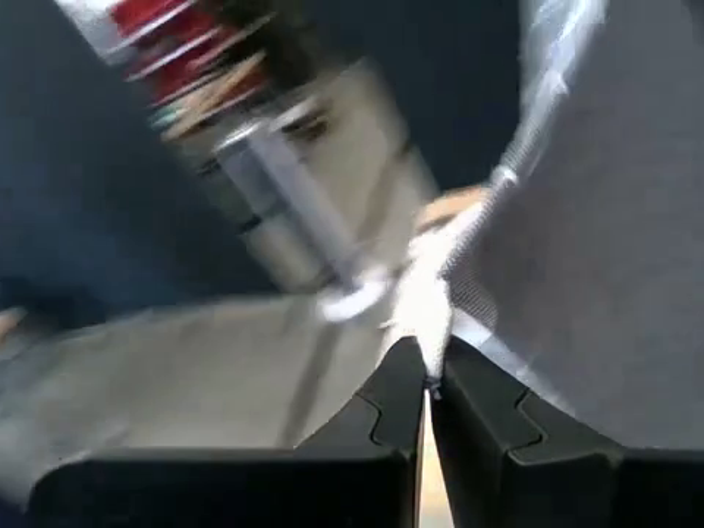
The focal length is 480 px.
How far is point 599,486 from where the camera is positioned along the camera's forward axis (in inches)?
1.47

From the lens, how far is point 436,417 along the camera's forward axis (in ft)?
0.298

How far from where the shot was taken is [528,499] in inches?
2.01

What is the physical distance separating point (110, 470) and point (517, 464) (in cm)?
4.2

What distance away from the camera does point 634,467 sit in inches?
1.30

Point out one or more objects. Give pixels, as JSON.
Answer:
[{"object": "towel", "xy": [638, 220]}]

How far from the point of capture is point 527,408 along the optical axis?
6.6cm

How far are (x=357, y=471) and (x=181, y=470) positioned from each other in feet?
0.041

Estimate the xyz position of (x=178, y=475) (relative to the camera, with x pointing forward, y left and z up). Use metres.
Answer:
(0.035, 0.012, -0.015)

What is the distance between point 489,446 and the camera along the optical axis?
0.208ft

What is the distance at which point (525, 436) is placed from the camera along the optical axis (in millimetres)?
58

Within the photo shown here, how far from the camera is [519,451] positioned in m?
0.055

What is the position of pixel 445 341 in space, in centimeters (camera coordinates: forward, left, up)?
(9.4, -1.9, -1.5)
